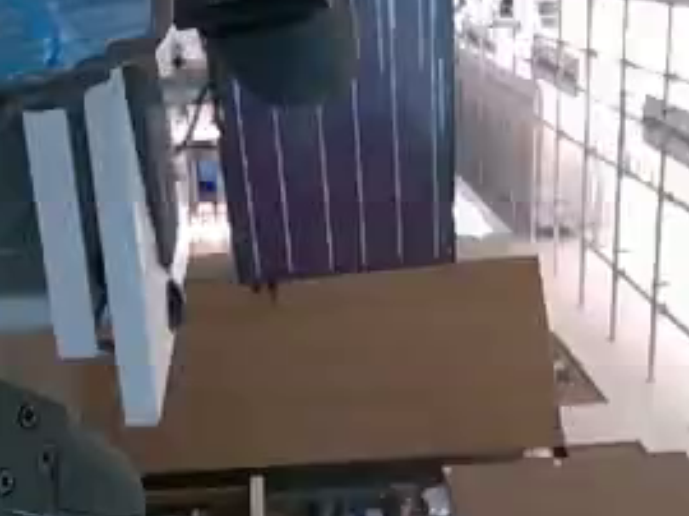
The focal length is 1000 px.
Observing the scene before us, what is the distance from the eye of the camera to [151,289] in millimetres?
1542

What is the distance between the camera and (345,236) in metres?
1.74

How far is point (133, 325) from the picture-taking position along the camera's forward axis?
147.6 centimetres

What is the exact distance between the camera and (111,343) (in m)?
1.52
